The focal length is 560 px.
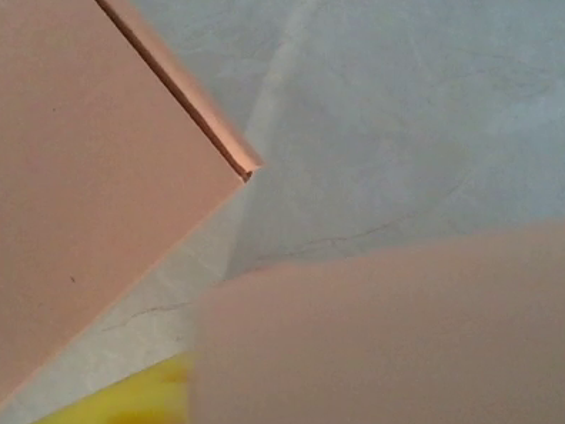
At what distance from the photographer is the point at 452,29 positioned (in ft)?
0.781

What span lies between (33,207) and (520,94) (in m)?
0.208

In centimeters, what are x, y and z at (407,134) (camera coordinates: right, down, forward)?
(4.8, -3.0, 22.3)

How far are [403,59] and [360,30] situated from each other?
2.1 cm

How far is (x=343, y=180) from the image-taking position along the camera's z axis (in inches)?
8.24

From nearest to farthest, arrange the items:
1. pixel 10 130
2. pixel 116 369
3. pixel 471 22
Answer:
pixel 10 130 < pixel 116 369 < pixel 471 22

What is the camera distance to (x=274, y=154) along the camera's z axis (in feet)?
0.654

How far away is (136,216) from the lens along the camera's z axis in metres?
0.136

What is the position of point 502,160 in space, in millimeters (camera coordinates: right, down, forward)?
(91, -22, 241)

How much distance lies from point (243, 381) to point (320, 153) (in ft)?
0.451

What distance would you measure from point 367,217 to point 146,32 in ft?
0.356

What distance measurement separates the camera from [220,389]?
7.6 centimetres

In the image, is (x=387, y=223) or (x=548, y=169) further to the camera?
(x=548, y=169)

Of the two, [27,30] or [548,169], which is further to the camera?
[548,169]

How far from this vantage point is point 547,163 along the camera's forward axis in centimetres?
25.1

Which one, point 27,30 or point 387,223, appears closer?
point 27,30

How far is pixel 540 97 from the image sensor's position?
0.253 m

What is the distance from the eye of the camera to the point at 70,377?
165 millimetres

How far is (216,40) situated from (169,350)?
107mm

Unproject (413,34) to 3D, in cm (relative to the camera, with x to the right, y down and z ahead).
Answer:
(5.3, -7.2, 22.9)

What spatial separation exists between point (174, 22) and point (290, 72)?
0.151 ft

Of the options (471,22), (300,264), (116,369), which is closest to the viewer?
(116,369)

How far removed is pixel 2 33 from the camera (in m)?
0.126
